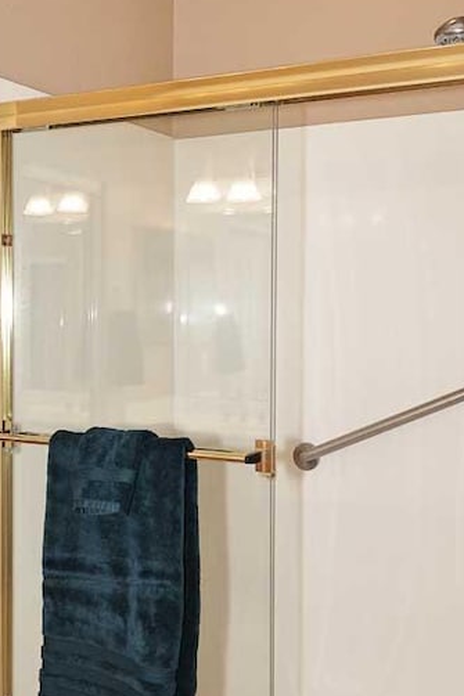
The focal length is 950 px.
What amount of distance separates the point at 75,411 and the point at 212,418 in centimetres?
34

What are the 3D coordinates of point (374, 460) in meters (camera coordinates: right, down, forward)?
(0.39, 0.31, 2.66)

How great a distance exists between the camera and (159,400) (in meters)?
1.98

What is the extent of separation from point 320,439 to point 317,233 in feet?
1.92

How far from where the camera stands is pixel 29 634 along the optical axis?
214 cm

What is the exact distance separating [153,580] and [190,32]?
174cm

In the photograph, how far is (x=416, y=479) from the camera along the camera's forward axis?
2.62m

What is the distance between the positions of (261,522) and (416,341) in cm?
89

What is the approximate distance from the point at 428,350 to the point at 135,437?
1.00m

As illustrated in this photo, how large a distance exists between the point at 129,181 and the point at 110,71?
2.21ft

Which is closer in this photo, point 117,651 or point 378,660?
point 117,651

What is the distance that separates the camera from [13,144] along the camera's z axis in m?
2.10

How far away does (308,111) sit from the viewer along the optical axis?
2335mm

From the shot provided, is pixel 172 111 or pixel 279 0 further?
pixel 279 0

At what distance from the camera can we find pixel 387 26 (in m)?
2.59

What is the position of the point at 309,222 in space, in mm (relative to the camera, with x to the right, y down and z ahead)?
(217, -355, 2661)

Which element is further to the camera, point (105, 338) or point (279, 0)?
point (279, 0)

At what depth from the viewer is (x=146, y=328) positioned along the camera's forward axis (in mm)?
2013

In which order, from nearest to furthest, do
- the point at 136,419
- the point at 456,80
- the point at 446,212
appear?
the point at 456,80 → the point at 136,419 → the point at 446,212

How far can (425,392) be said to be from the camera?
2.60 meters

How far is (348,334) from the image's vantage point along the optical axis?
8.78 feet

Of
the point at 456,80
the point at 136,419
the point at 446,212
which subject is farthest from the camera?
the point at 446,212

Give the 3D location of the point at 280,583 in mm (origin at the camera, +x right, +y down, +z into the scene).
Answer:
(130, 636, 2596)
